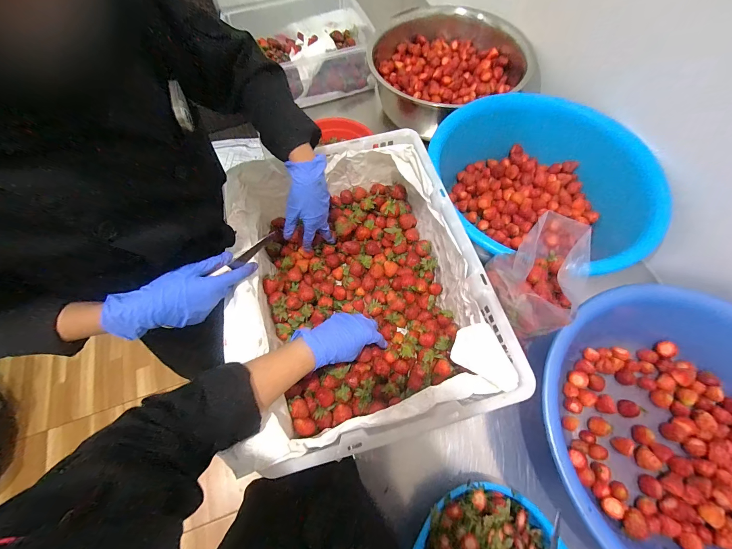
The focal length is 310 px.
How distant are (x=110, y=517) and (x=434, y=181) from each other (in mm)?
546

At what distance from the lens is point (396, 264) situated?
592 mm

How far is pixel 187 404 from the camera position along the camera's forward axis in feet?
1.00

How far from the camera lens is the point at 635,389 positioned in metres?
0.53

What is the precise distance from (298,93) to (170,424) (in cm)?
77.9

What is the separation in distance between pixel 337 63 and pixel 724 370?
42.47 inches

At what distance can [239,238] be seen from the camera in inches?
18.41

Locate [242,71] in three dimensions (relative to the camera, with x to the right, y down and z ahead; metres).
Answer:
(-0.178, -0.291, 0.447)

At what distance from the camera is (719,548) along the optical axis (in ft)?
1.38

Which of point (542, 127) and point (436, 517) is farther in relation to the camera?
point (542, 127)

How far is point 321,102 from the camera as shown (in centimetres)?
83.3

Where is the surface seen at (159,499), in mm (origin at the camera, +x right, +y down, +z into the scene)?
(-190, 207, 286)

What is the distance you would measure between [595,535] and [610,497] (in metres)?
0.12

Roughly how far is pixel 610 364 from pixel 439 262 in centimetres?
33.6

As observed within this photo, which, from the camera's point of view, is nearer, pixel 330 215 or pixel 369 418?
pixel 369 418

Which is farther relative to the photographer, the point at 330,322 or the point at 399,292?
the point at 399,292

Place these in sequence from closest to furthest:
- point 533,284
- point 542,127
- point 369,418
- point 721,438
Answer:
point 369,418
point 533,284
point 721,438
point 542,127

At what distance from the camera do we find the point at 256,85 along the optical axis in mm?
459

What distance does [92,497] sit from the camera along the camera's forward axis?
0.25 m

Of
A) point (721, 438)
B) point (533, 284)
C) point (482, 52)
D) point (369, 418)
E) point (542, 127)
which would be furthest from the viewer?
point (482, 52)

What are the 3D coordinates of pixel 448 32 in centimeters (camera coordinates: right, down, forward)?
(22.9, -67.1, 85.9)

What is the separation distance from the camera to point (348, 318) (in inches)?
17.68

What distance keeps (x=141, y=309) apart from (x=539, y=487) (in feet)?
2.02
